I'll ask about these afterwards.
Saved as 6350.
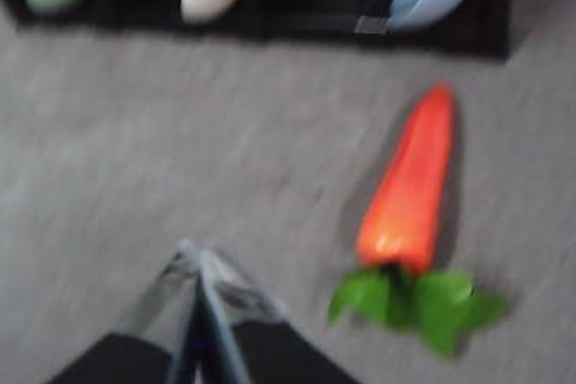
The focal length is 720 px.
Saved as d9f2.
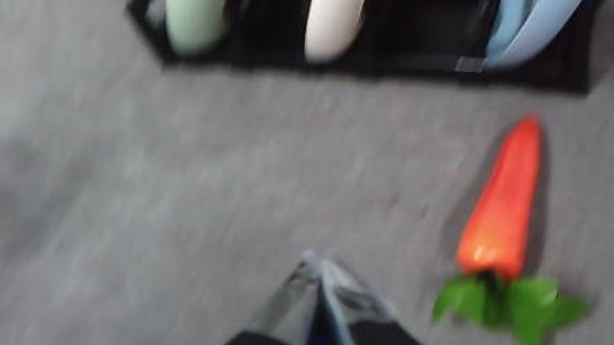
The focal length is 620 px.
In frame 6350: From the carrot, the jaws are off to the left as seen in the photo.
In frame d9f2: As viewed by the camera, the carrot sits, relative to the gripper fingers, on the right.
